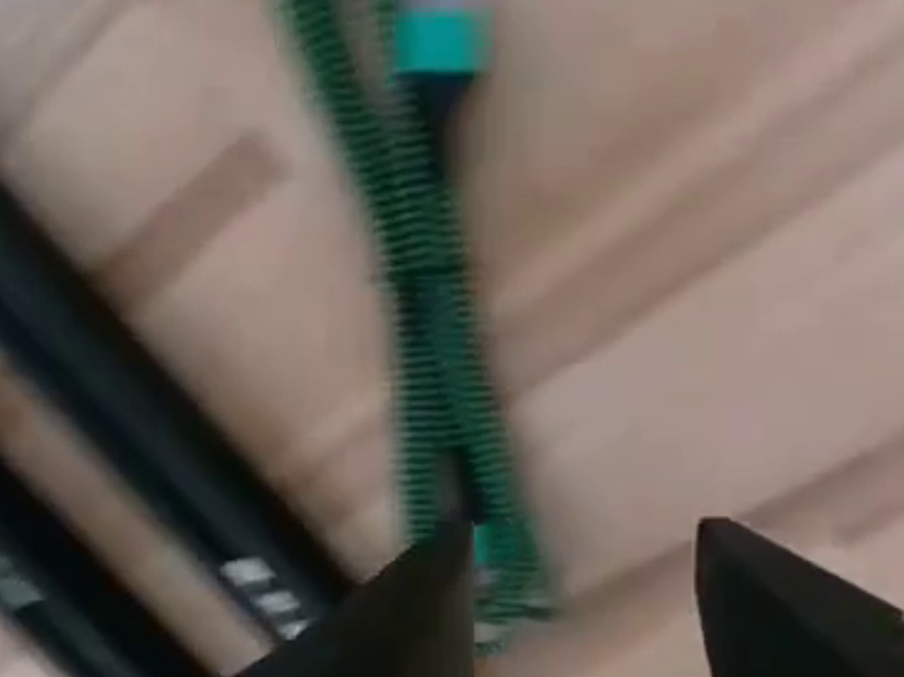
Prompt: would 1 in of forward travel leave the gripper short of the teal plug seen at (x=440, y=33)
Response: Yes

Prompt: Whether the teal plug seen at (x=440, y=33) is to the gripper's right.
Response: No

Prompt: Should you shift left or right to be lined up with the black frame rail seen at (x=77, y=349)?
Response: left

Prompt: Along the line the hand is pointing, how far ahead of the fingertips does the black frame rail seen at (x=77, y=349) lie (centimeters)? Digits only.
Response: 6.6

